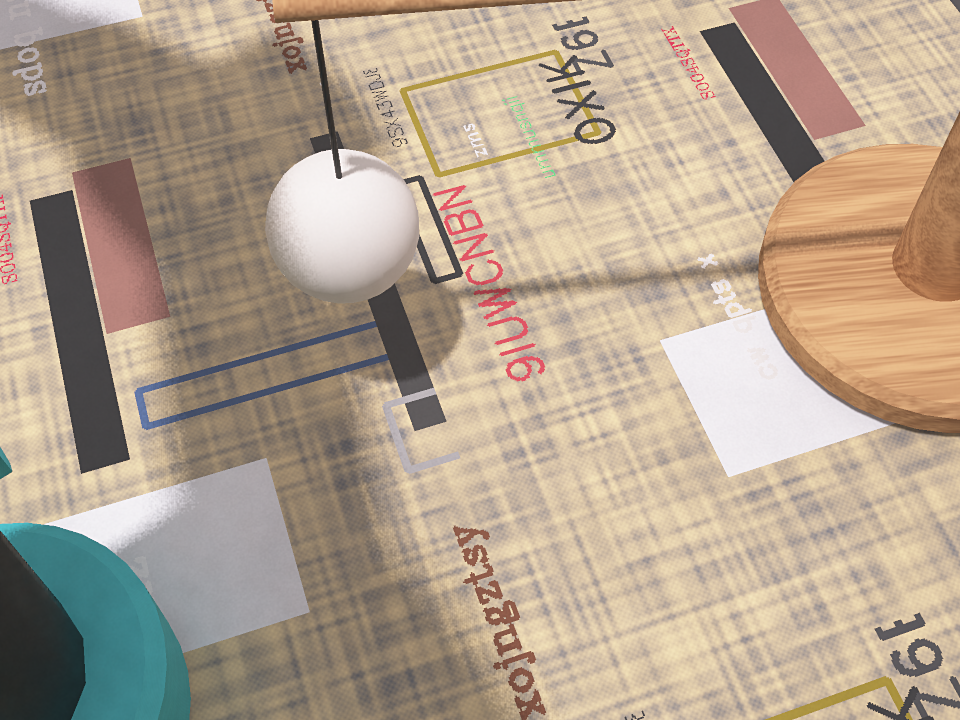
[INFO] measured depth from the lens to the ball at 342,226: 295 millimeters
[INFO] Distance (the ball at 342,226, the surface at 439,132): 122 millimeters
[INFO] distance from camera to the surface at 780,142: 404 millimeters
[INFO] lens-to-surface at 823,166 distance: 380 millimeters
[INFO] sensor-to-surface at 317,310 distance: 369 millimeters
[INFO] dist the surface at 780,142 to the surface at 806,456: 118 millimeters
